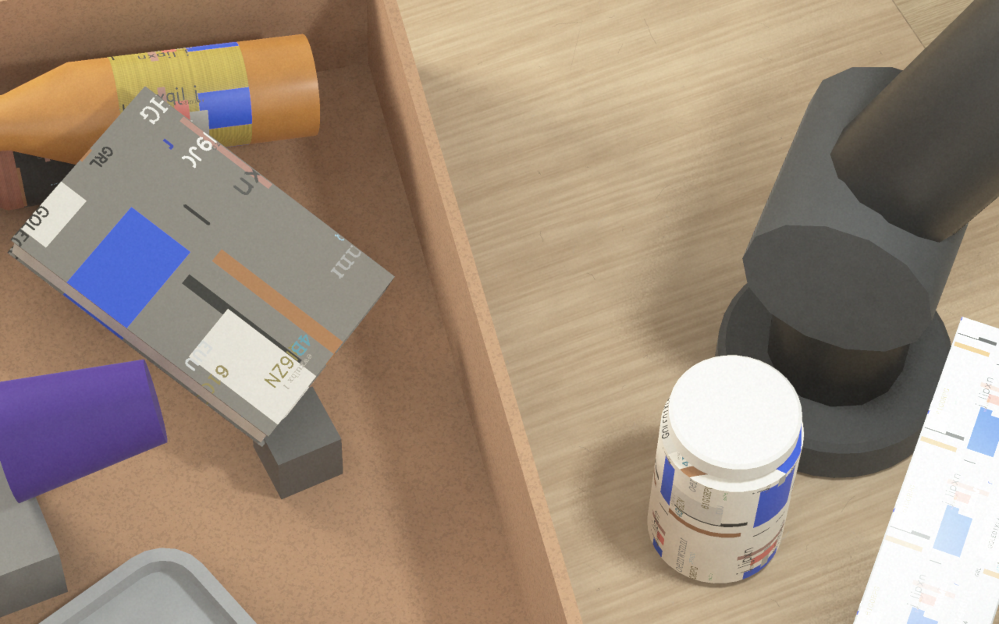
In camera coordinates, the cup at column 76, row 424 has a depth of 1.4 m.
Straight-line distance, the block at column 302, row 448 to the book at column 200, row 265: 0.1 m.
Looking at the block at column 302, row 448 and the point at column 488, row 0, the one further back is the point at column 488, row 0.
